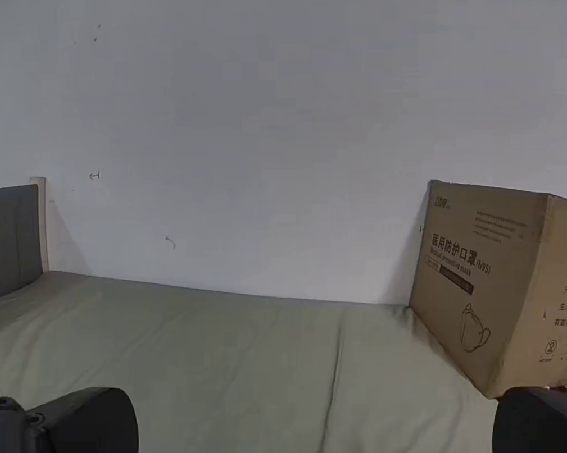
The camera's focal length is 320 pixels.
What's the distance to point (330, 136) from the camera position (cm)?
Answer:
106.7 centimetres
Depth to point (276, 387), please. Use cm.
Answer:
62.0 centimetres
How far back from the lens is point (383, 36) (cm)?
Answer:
99.5 centimetres
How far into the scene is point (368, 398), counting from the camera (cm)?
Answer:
59.4 centimetres
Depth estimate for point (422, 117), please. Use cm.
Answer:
104.3 centimetres
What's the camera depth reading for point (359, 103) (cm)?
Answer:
104.4 centimetres
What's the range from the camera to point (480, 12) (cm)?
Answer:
94.0 centimetres
